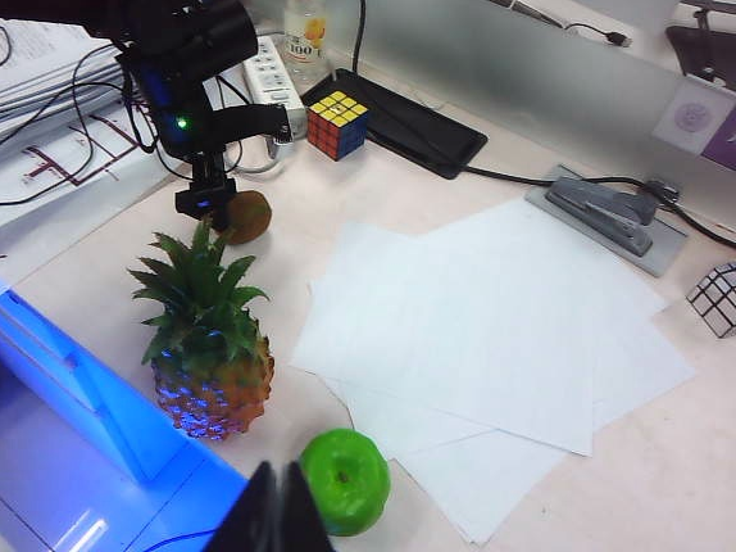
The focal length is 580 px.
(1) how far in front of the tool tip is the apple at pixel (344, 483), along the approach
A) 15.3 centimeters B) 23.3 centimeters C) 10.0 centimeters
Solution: B) 23.3 centimeters
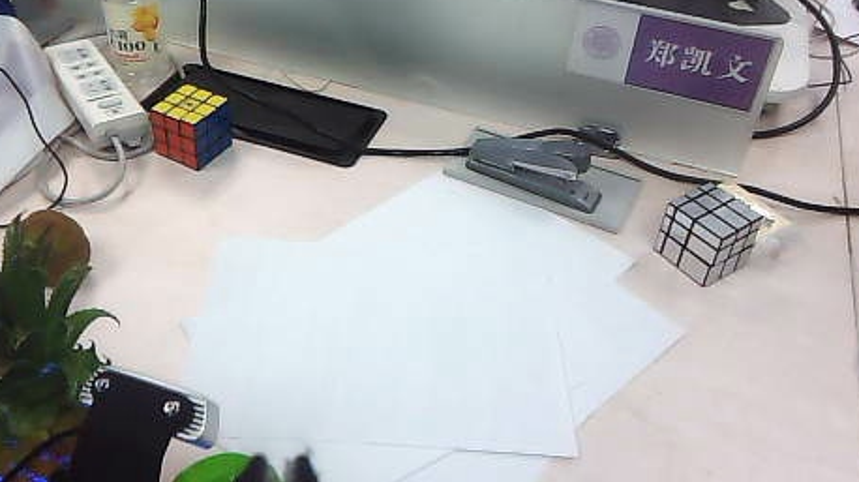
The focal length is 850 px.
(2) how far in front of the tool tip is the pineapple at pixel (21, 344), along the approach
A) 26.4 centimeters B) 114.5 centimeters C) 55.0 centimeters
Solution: A) 26.4 centimeters
